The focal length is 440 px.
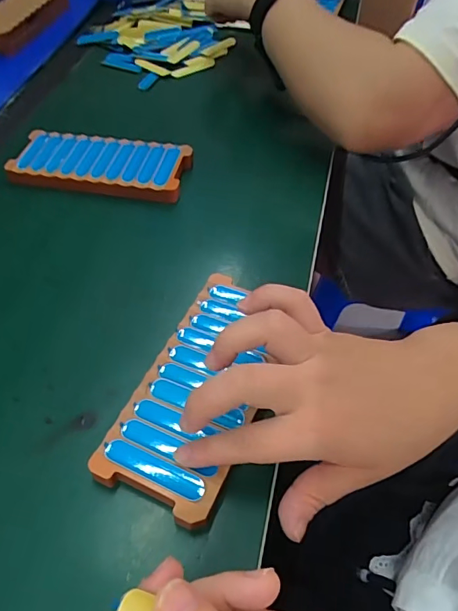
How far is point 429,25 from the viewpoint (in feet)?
1.326

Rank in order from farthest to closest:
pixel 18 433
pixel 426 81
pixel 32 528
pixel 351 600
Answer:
1. pixel 426 81
2. pixel 351 600
3. pixel 18 433
4. pixel 32 528

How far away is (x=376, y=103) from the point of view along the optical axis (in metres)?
0.414

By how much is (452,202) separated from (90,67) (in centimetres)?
50.8

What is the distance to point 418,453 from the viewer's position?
23.5cm

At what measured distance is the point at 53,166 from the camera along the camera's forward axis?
42.5 centimetres

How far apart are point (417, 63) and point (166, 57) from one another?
34.5 centimetres

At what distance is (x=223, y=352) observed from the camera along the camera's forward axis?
0.769 feet

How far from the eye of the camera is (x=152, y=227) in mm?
398

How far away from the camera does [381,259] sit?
697mm

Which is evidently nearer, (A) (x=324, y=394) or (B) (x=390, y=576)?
(A) (x=324, y=394)

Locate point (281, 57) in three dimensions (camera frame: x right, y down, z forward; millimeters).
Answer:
(43, -223, 460)

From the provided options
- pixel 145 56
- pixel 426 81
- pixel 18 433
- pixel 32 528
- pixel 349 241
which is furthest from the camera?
pixel 349 241

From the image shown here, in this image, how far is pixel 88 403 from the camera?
0.279m

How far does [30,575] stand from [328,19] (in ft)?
1.645

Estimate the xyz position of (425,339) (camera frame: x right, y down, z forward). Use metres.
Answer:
(0.108, 0.023, 0.266)

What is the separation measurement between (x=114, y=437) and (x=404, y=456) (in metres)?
0.158

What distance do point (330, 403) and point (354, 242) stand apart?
0.526 meters

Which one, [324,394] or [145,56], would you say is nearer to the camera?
[324,394]

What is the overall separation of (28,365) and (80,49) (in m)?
0.522

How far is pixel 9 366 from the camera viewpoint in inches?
11.46

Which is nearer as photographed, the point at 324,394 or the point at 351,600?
the point at 324,394

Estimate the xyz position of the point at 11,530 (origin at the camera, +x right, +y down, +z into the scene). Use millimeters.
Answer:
(-122, 127, 217)
